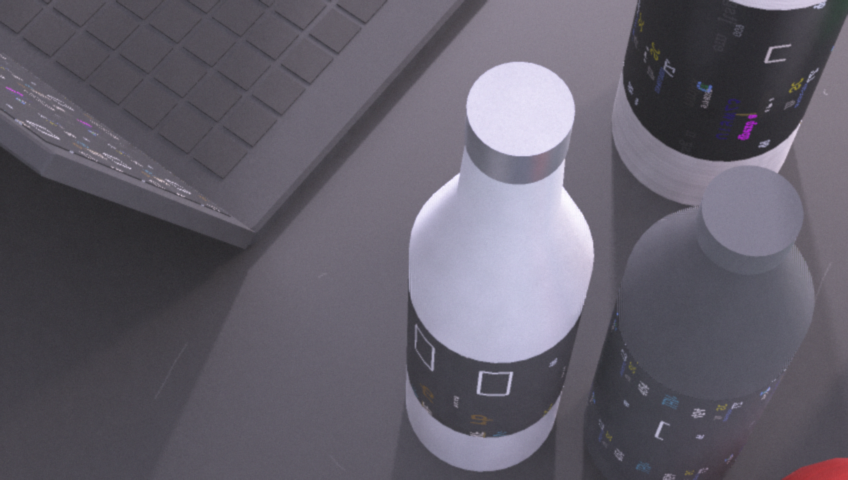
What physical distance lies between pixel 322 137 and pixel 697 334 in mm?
234

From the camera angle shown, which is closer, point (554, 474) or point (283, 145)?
point (554, 474)

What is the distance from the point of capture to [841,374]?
2.307ft

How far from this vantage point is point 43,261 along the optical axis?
71.8 centimetres

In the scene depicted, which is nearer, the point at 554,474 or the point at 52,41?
the point at 554,474

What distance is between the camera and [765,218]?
1.698 ft

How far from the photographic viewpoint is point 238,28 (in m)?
0.75

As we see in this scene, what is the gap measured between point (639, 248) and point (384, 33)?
22.1cm

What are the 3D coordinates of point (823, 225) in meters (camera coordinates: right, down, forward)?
(0.166, -0.006, 0.731)

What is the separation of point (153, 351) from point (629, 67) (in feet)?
0.72

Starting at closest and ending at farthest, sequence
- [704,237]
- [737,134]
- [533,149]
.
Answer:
[533,149]
[704,237]
[737,134]

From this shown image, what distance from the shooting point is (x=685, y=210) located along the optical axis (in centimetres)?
57.3

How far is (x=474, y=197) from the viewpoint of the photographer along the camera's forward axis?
0.52 meters

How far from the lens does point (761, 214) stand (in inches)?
20.40

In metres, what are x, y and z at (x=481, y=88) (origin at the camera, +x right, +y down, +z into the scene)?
(0.016, -0.042, 0.490)

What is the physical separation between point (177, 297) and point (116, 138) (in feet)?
0.23

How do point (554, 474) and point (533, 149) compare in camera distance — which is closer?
point (533, 149)

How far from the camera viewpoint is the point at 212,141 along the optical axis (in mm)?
729

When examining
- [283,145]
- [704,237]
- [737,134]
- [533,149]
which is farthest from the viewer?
[283,145]

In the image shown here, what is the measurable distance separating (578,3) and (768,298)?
0.882 ft

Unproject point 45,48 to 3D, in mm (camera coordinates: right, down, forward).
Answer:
(-161, -81, 747)

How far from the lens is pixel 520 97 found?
489mm

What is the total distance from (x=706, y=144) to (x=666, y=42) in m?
0.06
